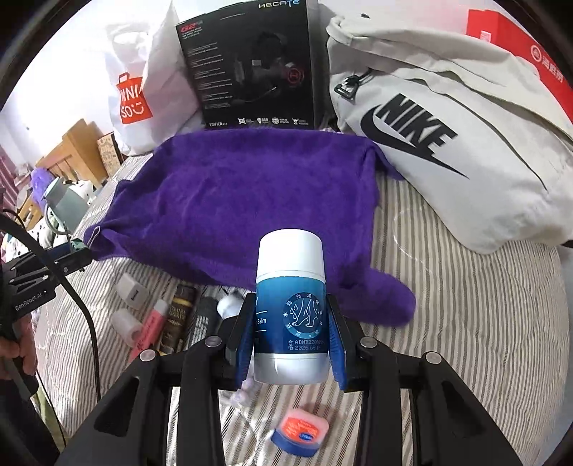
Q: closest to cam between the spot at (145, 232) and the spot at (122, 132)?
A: spot at (145, 232)
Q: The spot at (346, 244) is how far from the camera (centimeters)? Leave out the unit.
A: 19.9
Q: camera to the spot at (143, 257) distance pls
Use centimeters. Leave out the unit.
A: 20.1
